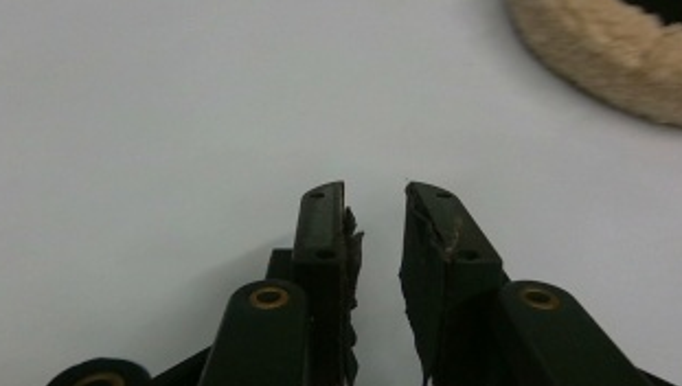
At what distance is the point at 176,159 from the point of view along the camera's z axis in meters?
0.159

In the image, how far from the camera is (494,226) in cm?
14.8

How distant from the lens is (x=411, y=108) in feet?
0.572

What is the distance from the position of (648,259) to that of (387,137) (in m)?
0.089

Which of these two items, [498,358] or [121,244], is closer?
[498,358]

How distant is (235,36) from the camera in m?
0.192

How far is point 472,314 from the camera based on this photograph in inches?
2.96

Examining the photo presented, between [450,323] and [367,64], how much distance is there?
0.430 ft

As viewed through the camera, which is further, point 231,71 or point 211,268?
point 231,71

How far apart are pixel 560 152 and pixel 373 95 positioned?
2.67 inches

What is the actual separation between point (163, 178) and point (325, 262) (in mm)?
97

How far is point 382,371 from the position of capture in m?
0.123

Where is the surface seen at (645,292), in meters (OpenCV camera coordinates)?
(0.088, 0.029, 0.137)

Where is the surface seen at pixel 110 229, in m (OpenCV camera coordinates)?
(-0.070, 0.011, 0.144)

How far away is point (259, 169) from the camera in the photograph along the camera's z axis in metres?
0.157

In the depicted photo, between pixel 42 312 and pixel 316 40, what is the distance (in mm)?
135

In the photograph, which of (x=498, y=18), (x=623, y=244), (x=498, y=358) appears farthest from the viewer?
(x=498, y=18)

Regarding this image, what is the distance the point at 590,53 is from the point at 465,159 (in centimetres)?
5.9

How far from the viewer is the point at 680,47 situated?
0.522 feet

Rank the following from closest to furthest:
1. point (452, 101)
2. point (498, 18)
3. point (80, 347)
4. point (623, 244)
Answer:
point (80, 347), point (623, 244), point (452, 101), point (498, 18)

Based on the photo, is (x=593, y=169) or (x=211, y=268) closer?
(x=211, y=268)

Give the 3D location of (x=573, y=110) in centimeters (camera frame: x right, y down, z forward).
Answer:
(8.5, -3.0, 17.6)

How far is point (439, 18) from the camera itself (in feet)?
0.663
